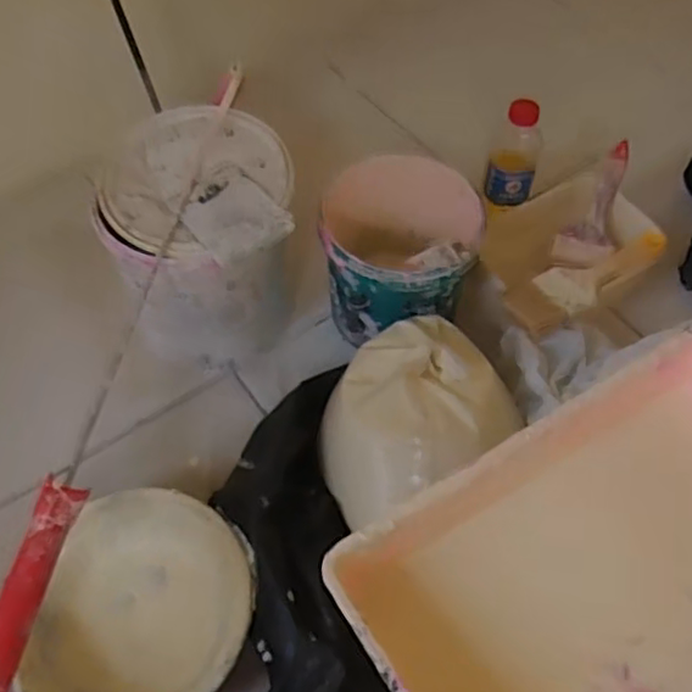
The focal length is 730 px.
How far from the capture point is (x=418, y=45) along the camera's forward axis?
1.224 meters

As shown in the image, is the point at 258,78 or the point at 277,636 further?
the point at 258,78

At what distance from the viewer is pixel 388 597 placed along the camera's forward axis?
0.401 meters

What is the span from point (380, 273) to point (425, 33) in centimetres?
69.0

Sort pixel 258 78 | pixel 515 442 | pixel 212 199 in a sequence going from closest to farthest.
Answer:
pixel 515 442 < pixel 212 199 < pixel 258 78

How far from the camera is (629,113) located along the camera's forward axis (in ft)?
3.884

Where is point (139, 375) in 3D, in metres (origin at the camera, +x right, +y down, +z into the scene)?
(-0.225, 0.032, 0.792)

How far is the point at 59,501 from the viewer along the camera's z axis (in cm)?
50.1

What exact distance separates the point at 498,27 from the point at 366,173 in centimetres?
60.2

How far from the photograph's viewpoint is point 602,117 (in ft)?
3.911

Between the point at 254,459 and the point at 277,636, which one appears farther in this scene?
the point at 254,459

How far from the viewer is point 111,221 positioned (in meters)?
0.668

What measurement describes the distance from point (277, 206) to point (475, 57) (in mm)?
734

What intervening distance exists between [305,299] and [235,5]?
0.515 m

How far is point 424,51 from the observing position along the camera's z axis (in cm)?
123.0

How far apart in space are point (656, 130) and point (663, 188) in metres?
0.137

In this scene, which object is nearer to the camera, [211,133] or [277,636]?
[277,636]

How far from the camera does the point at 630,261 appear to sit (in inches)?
29.72

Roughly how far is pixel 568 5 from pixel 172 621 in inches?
43.50

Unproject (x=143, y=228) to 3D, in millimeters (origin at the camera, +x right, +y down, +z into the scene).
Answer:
(-184, -107, 662)

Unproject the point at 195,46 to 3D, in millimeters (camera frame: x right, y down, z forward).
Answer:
(-223, -444, 1081)

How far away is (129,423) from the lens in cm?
78.7

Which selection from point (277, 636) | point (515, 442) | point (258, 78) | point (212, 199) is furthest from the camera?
point (258, 78)
